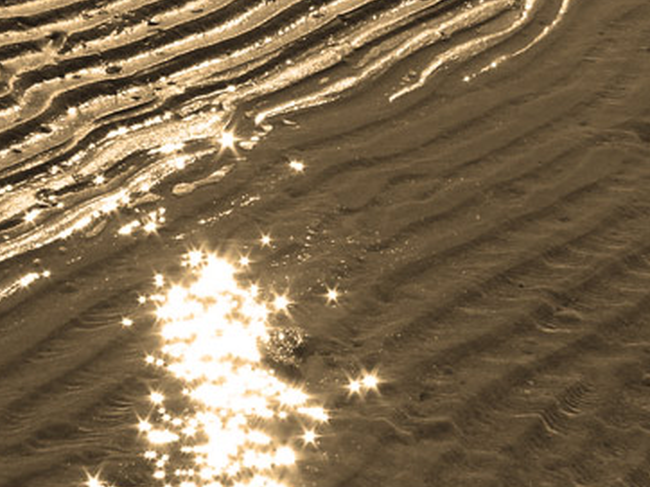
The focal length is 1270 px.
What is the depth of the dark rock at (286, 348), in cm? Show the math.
Edge pixels: (261, 346), (306, 346)
Physical size ≈ 13.5 cm
Size in pixels = 306 - 261 = 45 px
Distance from the camera = focal length · physical size / size in pixels = 1270 · 13.5 / 45 = 381.0 cm
